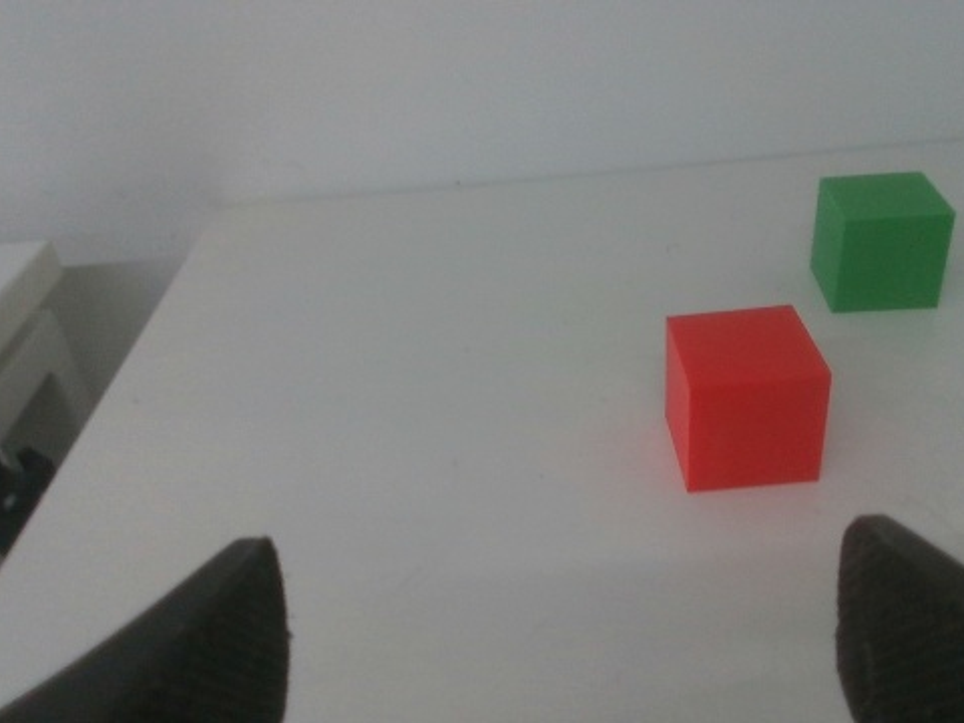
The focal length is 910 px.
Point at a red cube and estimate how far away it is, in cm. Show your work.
Position in the image: (748, 394)
Endpoints: (740, 309), (757, 485)
Size in pixels = √((757 − 740)² + (485 − 309)²) = 177 px
Physical size ≈ 6.7 cm
Depth = focal length × physical size ÷ size in pixels = 910 × 6.7 ÷ 177 = 34.4 cm
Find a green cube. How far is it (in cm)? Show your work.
Position in the image: (884, 239)
Endpoints: (883, 173), (883, 310)
Size in pixels = 310 − 173 = 137 px
Physical size ≈ 7.0 cm
Depth = focal length × physical size ÷ size in pixels = 910 × 7.0 ÷ 137 = 46.5 cm
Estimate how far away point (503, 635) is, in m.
0.301
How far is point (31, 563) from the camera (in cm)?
35.1
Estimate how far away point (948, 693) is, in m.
0.091
